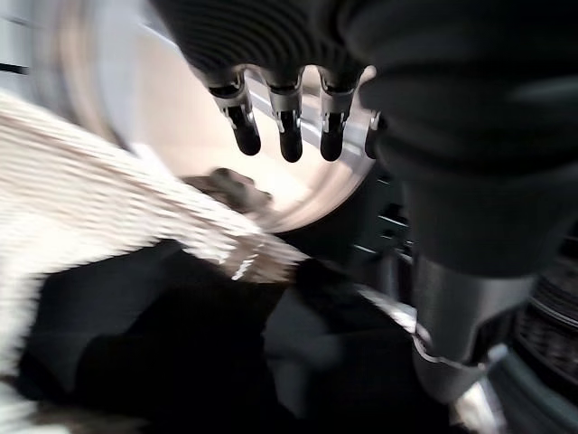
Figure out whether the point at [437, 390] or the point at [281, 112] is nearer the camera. The point at [437, 390], I think.
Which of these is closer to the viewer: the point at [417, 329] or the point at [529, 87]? The point at [529, 87] is closer.
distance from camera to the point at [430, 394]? It's 10 cm away.
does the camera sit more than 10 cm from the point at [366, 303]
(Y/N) Y
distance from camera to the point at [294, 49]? 7 cm from the camera.
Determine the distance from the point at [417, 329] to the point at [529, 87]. Estimated: 7 cm.
